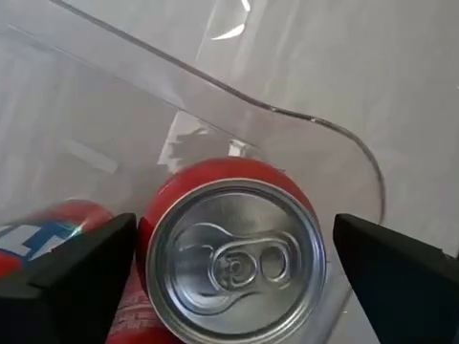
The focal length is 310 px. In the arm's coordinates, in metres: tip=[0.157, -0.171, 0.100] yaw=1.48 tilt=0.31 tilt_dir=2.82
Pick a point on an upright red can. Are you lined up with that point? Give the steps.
Upright red can: pixel (232, 253)
Going straight down, the gripper lands at: (240, 228)
Error right in the image ≈ -0.005 m
Error up in the image ≈ -0.004 m
Image right, in the arm's axes = (cos(yaw), sin(yaw)) = (cos(1.48), sin(1.48)) = (0.091, 0.996)
Image up, in the arm's axes = (-sin(yaw), cos(yaw)) = (-0.996, 0.091)
Move = error right × image right + error up × image up = -0.005 × (0.091, 0.996) + (-0.004) × (-0.996, 0.091) = (0.004, -0.005) m
Target = tip + move = (0.157, -0.171) + (0.004, -0.005) = (0.161, -0.176) m
Distance to move = √(0.004² + (-0.005)²) = 0.006 m
Lined up (within 0.02 m)? 0.006 < 0.02, so yes
